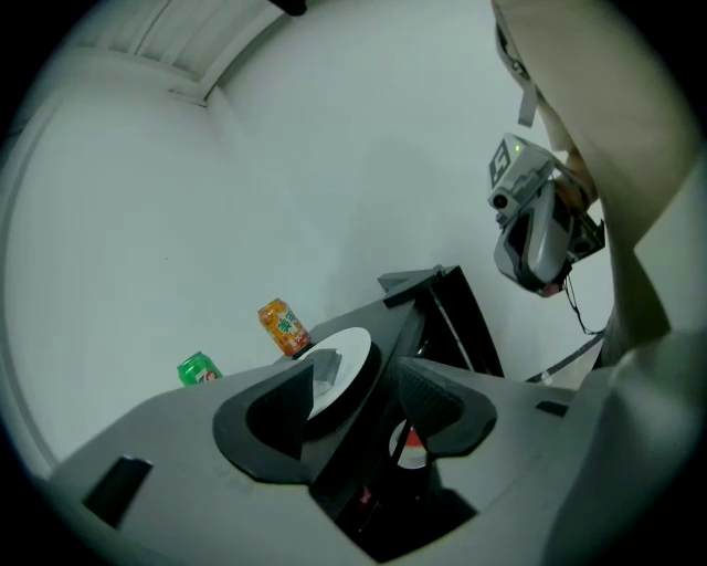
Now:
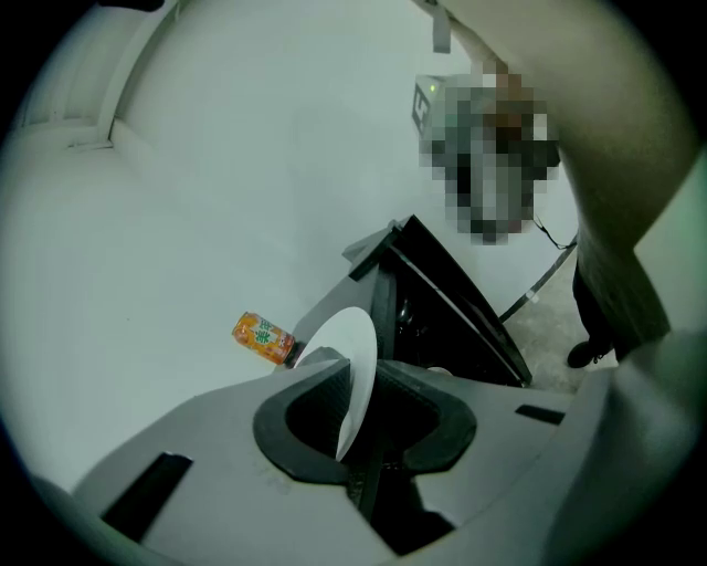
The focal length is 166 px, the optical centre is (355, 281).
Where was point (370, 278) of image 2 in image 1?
[403, 309]
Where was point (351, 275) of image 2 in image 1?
[385, 301]
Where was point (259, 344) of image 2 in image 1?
[278, 330]
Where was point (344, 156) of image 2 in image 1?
[408, 190]
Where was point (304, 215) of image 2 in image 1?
[356, 231]
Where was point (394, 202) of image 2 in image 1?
[442, 246]
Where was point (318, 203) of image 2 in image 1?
[372, 226]
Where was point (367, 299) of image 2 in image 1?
[396, 327]
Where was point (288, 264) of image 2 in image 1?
[326, 270]
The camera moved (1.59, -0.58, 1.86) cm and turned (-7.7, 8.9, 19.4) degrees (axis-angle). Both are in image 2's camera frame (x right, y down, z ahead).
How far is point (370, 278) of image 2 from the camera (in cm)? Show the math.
Same point in image 1: (403, 309)
Lens distortion: small
Corrected for the turn = (403, 309) rotated by (7.7, -8.9, -19.4) degrees = (379, 274)
Disparity in x = 379 - 370 = 9 px, too small to triangulate
Estimated depth ≈ 19.1 cm
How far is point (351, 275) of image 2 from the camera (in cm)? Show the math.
Same point in image 1: (385, 301)
Lens distortion: small
Corrected for the turn = (385, 301) rotated by (7.7, -8.9, -19.4) degrees = (360, 272)
Disparity in x = 360 - 351 = 9 px, too small to triangulate
Estimated depth ≈ 22.1 cm
